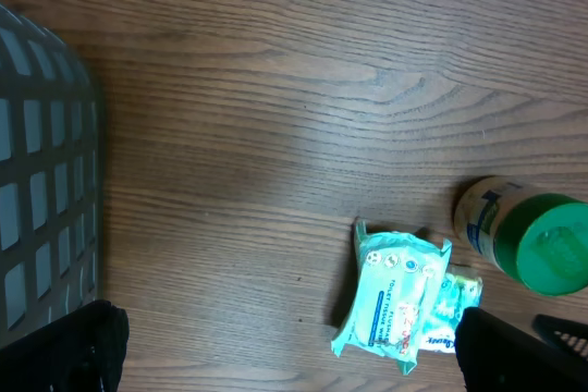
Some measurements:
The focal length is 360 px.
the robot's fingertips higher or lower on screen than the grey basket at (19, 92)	Lower.
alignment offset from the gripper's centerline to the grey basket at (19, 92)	11cm left and 5cm up.
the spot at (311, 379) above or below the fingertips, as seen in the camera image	Below.
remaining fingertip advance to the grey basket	8cm.
